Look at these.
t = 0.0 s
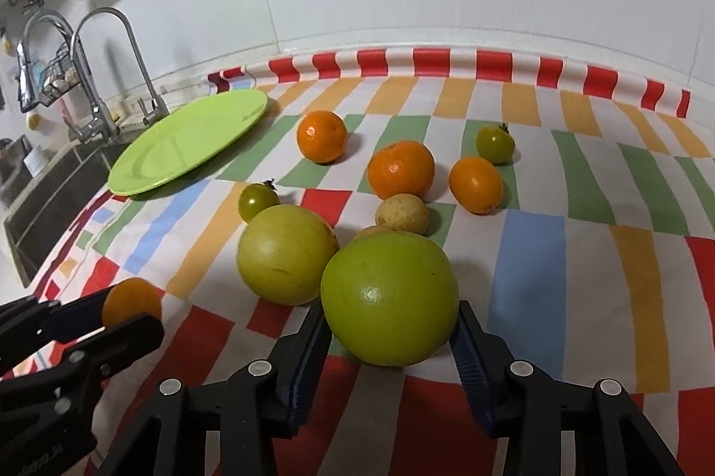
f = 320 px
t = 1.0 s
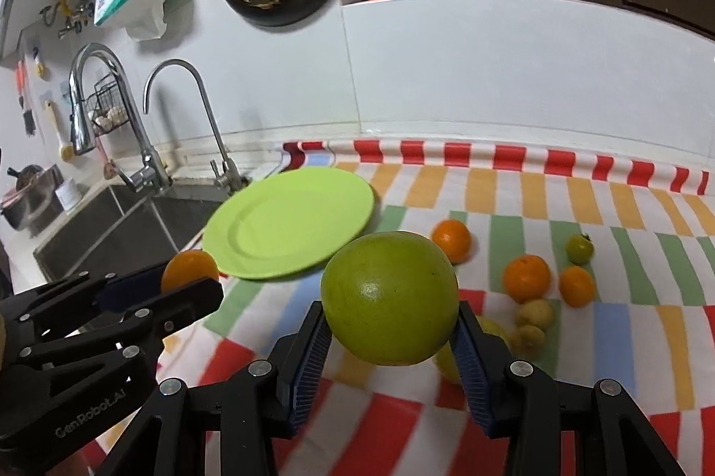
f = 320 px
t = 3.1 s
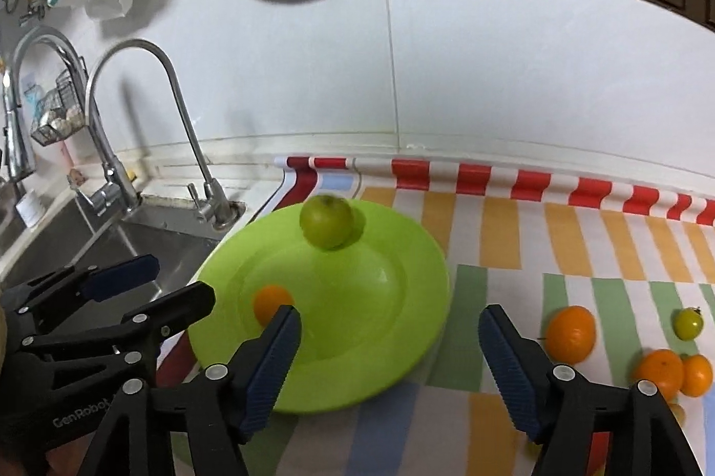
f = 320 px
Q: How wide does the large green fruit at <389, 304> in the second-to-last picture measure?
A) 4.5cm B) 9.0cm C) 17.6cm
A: A)
